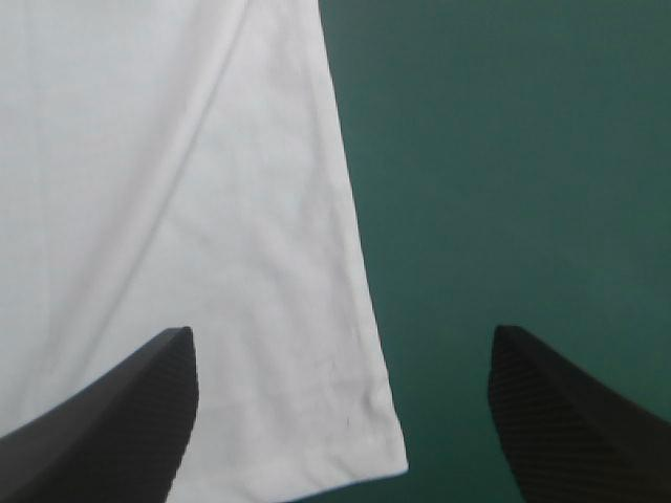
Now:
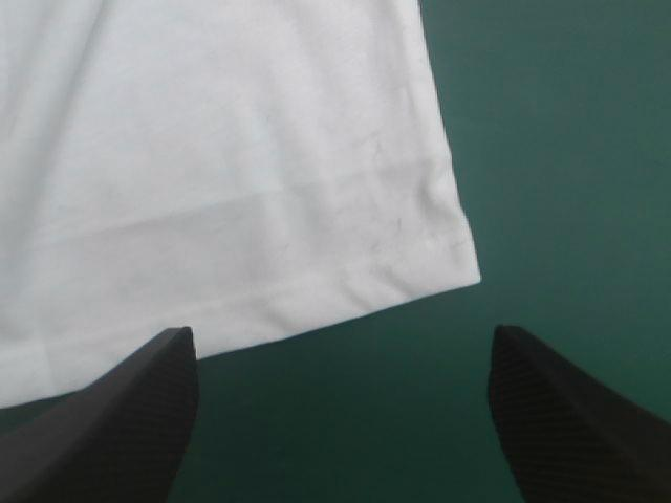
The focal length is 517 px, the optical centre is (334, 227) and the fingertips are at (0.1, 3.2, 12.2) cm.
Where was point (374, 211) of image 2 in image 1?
[328, 414]
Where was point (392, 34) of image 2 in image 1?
[345, 290]
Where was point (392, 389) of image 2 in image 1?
out of view
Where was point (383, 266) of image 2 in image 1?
[334, 455]
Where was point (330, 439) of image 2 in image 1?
out of view
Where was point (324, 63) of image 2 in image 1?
[294, 308]
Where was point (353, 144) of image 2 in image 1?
[314, 365]
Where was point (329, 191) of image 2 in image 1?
[294, 398]
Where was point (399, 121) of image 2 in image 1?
[350, 349]
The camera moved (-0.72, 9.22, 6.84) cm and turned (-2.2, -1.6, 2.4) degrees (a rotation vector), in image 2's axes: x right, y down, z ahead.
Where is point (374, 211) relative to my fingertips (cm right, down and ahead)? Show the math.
Same point in image 1: (328, 414)
Lens distortion: small
With the camera's turn undone = (328, 414) rotated by (2.2, 1.6, -2.4) degrees = (350, 392)
Disparity in y = 392 − 211 = 181 px
Pixels from centre = 392 − 227 = 165 px
Depth = (focal length × move down − pixels from centre × move ahead) / disparity = (517 × 9.22 − 165 × 6.84) / 181 = (4766.74 − 1128.6) / 181 = 3638.14 / 181 = 20.1 cm
Right of the camera = (x − centre x) × depth / focal length = (374 − 334) × 20.1 / 517 = 1.6 cm
Down from the camera = (y − centre y) × depth / focal length = (211 − 227) × 20.1 / 517 = -0.6 cm
Offset = (right, down, depth) − fingertips = (1.6, -0.6, 20.1) − (0.1, 3.2, 12.2) = (1.5, -3.8, 7.9) cm
Is that point where the fingertips would close? no
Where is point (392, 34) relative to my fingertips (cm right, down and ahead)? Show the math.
Same point in image 1: (345, 290)
Lens distortion: small
With the camera's turn undone = (345, 290) rotated by (2.2, 1.6, -2.4) degrees = (362, 269)
Disparity in y = 269 − 34 = 235 px
Pixels from centre = 269 − 227 = 42 px
Depth = (focal length × move down − pixels from centre × move ahead) / disparity = (517 × 9.22 − 42 × 6.84) / 235 = (4766.74 − 287.28) / 235 = 4479.46 / 235 = 19.1 cm
Right of the camera = (x − centre x) × depth / focal length = (392 − 334) × 19.1 / 517 = 2.1 cm
Down from the camera = (y − centre y) × depth / focal length = (34 − 227) × 19.1 / 517 = -7.1 cm
Offset = (right, down, depth) − fingertips = (2.1, -7.1, 19.1) − (0.1, 3.2, 12.2) = (2.0, -10.3, 6.9) cm
Is that point where the fingertips would close? no
